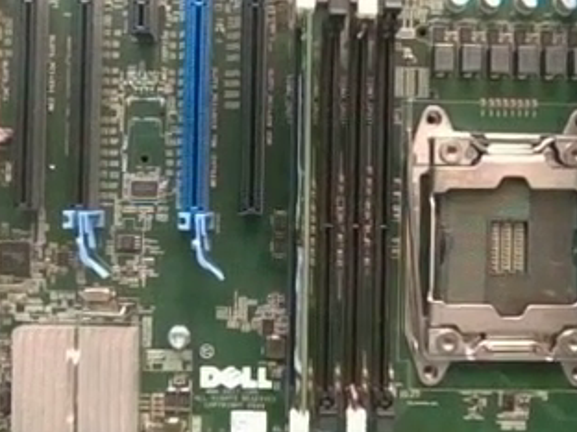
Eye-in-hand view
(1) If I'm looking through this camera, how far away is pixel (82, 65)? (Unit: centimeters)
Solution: 26.1 centimeters
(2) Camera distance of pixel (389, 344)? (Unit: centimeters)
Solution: 27.1 centimeters
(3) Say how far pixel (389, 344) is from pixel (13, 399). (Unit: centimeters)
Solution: 13.7 centimeters
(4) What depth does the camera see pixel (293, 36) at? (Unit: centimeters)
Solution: 27.2 centimeters
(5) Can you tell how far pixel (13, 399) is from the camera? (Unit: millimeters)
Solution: 259 millimeters
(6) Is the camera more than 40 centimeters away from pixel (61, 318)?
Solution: No
